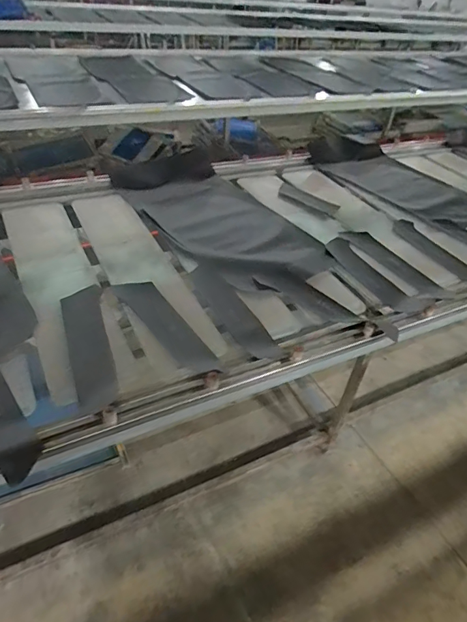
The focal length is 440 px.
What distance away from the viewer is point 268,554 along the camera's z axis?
1.436m

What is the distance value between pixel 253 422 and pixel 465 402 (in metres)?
0.963

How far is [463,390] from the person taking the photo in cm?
197.2

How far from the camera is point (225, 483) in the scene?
148.1cm

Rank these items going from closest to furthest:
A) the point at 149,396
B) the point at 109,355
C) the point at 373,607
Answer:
1. the point at 149,396
2. the point at 109,355
3. the point at 373,607

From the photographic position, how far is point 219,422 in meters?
1.758

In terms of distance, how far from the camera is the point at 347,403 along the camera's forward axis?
158.4 cm

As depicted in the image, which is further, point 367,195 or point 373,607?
point 367,195

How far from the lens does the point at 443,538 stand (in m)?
1.469

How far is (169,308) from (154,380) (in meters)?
0.236

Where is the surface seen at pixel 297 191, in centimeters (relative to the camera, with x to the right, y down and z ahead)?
(25.6, -48.2, 176.6)

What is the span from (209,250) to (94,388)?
629mm

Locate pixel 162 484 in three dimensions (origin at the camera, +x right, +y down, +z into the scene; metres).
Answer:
(-0.265, 0.644, 1.631)

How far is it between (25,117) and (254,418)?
1644 mm

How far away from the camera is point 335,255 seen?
1.475m

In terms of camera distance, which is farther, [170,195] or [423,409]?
[423,409]

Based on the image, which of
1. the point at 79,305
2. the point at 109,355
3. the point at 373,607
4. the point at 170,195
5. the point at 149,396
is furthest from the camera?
the point at 170,195

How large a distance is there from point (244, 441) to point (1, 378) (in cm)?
102.4

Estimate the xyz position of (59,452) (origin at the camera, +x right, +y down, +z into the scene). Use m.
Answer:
(-0.327, 0.266, 0.822)

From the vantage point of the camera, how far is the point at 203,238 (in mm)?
1464

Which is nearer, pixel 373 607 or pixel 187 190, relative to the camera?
pixel 373 607

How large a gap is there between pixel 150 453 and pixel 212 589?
51.4cm

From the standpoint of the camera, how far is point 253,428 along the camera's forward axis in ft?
5.752
